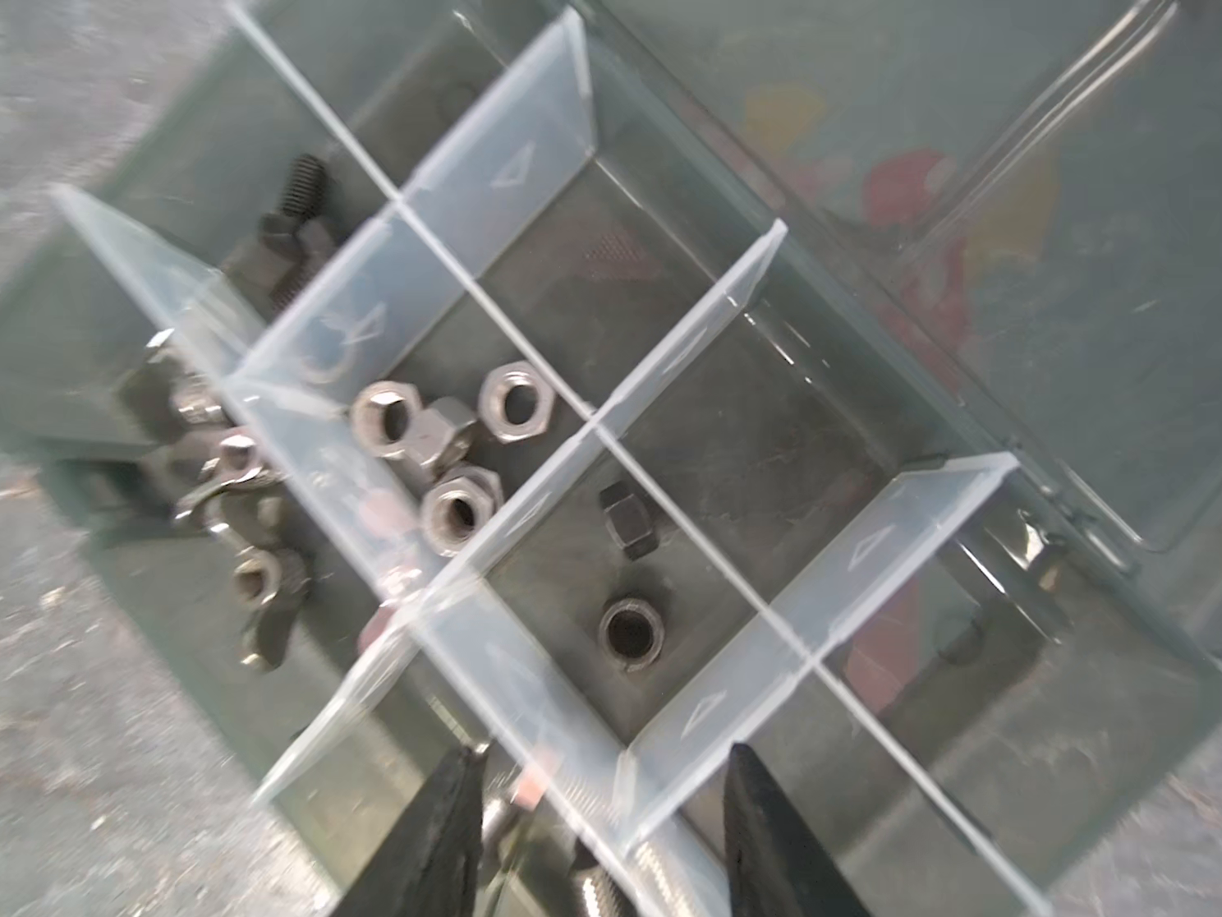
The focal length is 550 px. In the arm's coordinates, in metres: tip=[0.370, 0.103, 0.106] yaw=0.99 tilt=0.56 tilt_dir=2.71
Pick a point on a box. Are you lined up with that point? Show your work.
Box: pixel (41, 342)
Where the gripper would land: (621, 667)
Error right in the picture ≈ -0.181 m
Error up in the picture ≈ 0.097 m
Picture right, in the arm's axes = (cos(yaw), sin(yaw)) = (cos(0.99), sin(0.99)) = (0.549, 0.836)
Picture up, in the arm's axes = (-sin(yaw), cos(yaw)) = (-0.836, 0.549)
Move = error right × picture right + error up × picture up = -0.181 × (0.549, 0.836) + 0.097 × (-0.836, 0.549) = (-0.180, -0.098) m
Goal = tip + move = (0.370, 0.103) + (-0.180, -0.098) = (0.190, 0.005) m
Length of the move = √((-0.180)² + (-0.098)²) = 0.205 m
Lined up (within 0.02 m)? 0.205 ≥ 0.02, so no
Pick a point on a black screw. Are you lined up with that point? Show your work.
Black screw: pixel (287, 239)
Where the gripper would land: (621, 667)
Error right in the picture ≈ -0.109 m
Error up in the picture ≈ 0.131 m
Picture right, in the arm's axes = (cos(yaw), sin(yaw)) = (cos(0.99), sin(0.99)) = (0.549, 0.836)
Picture up, in the arm's axes = (-sin(yaw), cos(yaw)) = (-0.836, 0.549)
Move = error right × picture right + error up × picture up = -0.109 × (0.549, 0.836) + 0.131 × (-0.836, 0.549) = (-0.169, -0.019) m
Goal = tip + move = (0.370, 0.103) + (-0.169, -0.019) = (0.201, 0.084) m
Length of the move = √((-0.169)² + (-0.019)²) = 0.170 m
Lined up (within 0.02 m)? 0.170 ≥ 0.02, so no
